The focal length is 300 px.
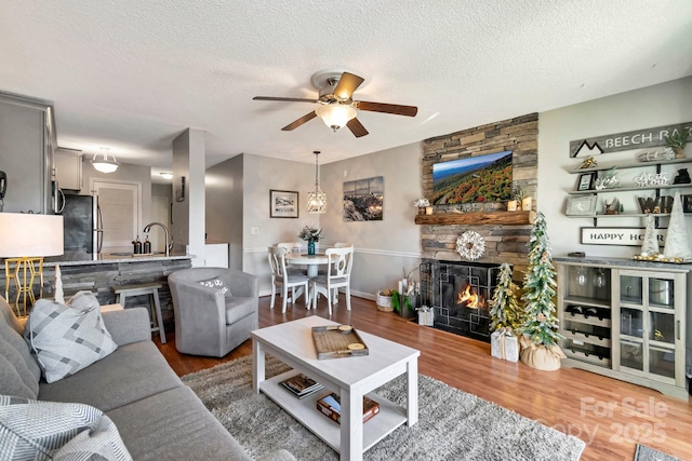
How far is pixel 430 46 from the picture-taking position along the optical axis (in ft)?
6.73

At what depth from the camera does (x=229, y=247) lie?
5.55 metres

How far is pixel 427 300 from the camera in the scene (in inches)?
166

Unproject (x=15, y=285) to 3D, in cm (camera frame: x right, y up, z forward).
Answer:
(-296, -49, 272)

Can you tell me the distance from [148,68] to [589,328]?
4.28 meters

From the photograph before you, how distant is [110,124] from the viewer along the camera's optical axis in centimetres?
365

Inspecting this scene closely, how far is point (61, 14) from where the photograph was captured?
1731 millimetres

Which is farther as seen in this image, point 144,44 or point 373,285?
point 373,285

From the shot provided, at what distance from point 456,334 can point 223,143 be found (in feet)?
13.4

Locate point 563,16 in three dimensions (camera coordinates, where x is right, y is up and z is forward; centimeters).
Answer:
(127, 125, 177)

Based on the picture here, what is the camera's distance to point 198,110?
10.4 feet

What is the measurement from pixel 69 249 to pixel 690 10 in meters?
6.87

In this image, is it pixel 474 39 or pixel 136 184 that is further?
pixel 136 184

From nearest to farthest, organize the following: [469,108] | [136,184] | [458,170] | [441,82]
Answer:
[441,82], [469,108], [458,170], [136,184]

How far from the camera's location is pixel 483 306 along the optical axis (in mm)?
3529

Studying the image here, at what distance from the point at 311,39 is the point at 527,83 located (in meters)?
1.87

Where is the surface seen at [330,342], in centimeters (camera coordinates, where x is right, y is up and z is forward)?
(-10, -73, 197)

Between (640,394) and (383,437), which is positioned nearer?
(383,437)

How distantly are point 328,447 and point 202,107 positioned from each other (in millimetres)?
3140

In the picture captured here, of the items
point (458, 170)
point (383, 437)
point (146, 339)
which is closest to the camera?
point (383, 437)

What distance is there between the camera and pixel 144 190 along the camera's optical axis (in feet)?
20.7

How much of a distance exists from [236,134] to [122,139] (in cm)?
174

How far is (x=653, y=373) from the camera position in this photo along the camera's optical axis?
7.77ft
